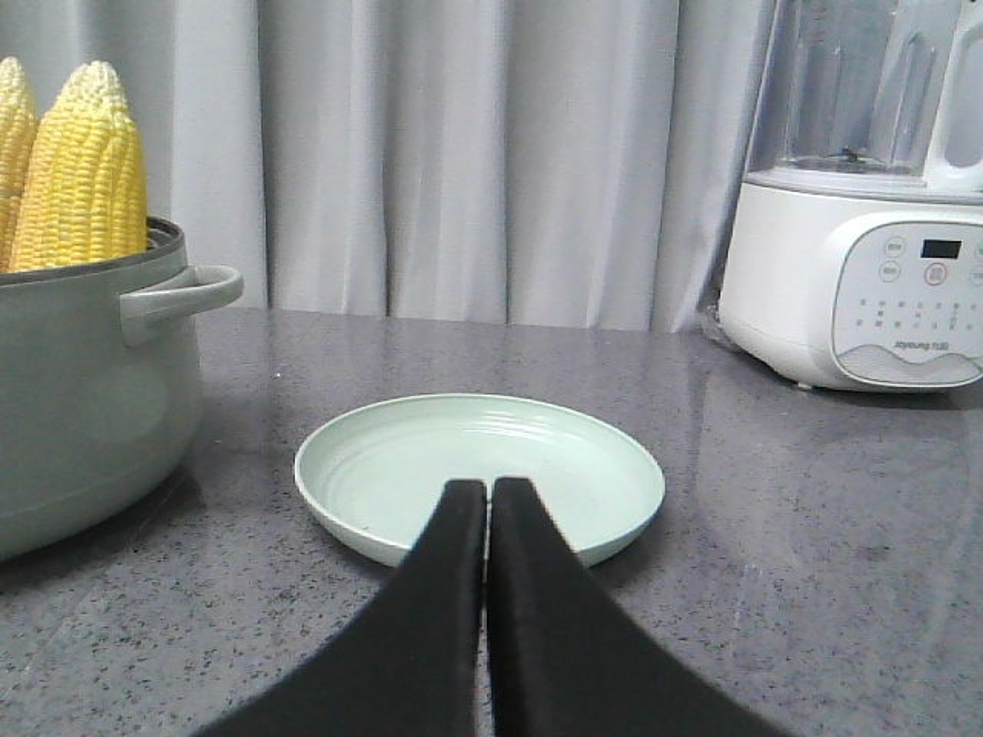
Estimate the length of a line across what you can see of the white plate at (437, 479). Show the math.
Physical span ≈ 19.1 cm
Opposite edges: (297, 479), (662, 479)
Apparent span = 662 - 297 = 365 px
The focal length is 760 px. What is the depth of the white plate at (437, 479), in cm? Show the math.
Distance = focal length * physical span / apparent span = 760 * 19.1 / 365 = 39.8 cm
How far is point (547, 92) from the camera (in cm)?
76.1
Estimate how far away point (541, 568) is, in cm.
8.9
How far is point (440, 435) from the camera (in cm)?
48.3
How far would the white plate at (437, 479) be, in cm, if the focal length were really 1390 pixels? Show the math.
Distance = focal length * physical span / apparent span = 1390 * 19.1 / 365 = 72.7 cm
